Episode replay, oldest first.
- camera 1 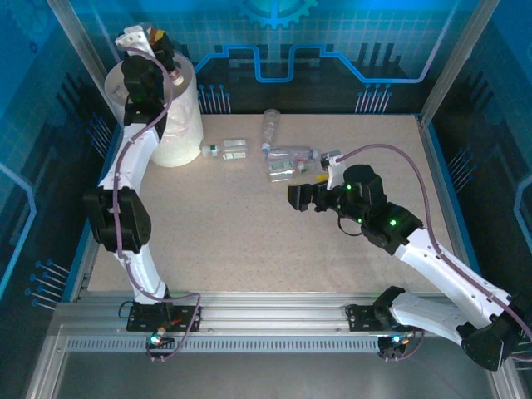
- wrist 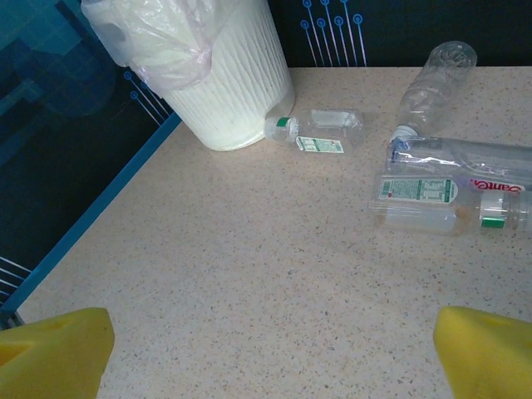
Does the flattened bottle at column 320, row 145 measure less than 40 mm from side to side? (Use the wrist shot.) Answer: No.
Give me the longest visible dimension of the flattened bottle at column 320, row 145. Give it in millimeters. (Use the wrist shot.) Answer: 162
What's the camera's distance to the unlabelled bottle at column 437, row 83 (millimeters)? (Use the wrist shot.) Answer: 432
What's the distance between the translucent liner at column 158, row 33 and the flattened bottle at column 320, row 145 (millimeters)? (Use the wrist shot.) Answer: 270
